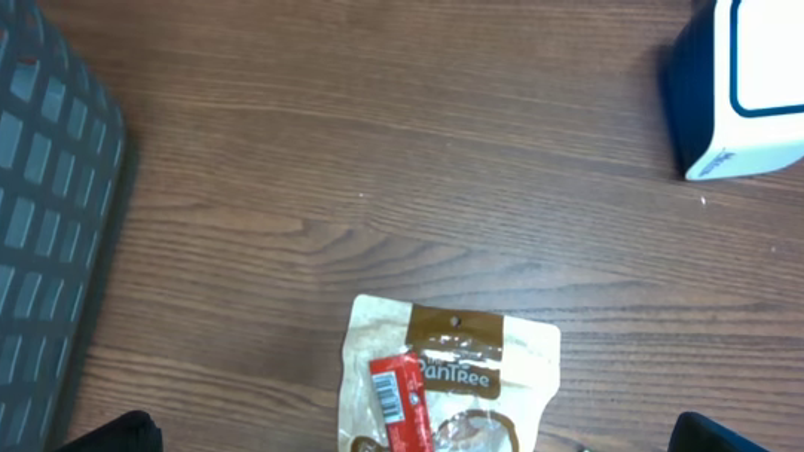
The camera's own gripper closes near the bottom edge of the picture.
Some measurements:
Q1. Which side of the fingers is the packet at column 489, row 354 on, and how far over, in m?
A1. 0.058 m right to line up with the packet at column 489, row 354.

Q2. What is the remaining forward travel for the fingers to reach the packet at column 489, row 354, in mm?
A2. Roughly 210 mm ahead of the tips.

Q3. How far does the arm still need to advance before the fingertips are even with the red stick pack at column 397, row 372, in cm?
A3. The red stick pack at column 397, row 372: 19.1 cm.

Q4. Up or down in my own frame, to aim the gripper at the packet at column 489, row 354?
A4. For pointing at the packet at column 489, row 354, the required vertical shift in the gripper's frame is down.

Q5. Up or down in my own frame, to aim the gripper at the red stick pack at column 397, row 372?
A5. To aim directly at the red stick pack at column 397, row 372, the end effector must shift, in its own frame, down.

